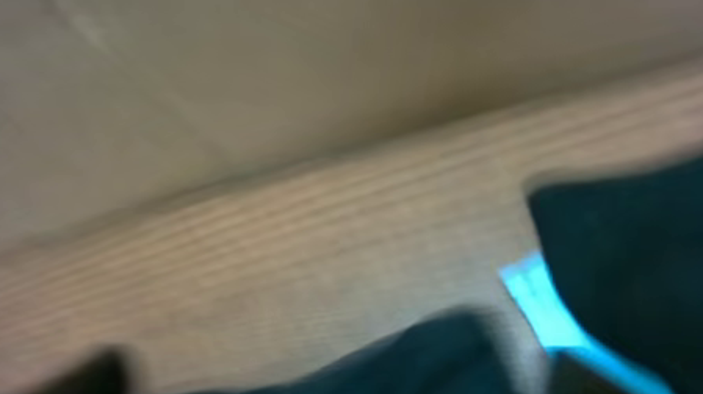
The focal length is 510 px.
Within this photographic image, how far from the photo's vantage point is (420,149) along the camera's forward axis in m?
0.285

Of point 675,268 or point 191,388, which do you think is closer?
point 675,268

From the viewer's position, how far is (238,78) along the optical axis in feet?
0.772

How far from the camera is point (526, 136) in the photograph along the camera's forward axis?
26.8 cm

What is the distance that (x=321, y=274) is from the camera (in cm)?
26.9

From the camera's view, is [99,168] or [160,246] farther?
[160,246]

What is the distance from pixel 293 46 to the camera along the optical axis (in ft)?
0.730

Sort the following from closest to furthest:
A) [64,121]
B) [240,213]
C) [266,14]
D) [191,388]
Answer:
[266,14], [64,121], [191,388], [240,213]

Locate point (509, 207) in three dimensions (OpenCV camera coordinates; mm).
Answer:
(78, 5, 254)

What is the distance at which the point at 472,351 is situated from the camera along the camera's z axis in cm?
22.9

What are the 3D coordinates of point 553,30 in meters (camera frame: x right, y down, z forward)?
(0.095, -0.079, 0.240)

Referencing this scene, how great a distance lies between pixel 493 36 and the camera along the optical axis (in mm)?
237

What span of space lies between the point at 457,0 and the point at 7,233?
0.314 meters

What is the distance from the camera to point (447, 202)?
0.265 metres

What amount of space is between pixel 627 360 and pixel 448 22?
0.159 meters

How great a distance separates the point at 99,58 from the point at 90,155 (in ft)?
0.253

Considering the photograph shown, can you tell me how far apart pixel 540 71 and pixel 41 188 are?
285mm

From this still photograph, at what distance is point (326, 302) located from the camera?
262mm

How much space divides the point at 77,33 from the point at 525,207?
0.699 ft

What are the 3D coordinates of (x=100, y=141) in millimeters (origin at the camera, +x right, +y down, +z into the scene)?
(-130, -29, 259)

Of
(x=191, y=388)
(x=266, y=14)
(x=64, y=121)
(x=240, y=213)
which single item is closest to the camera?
(x=266, y=14)

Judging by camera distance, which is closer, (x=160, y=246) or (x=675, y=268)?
(x=675, y=268)

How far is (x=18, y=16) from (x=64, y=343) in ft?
0.663
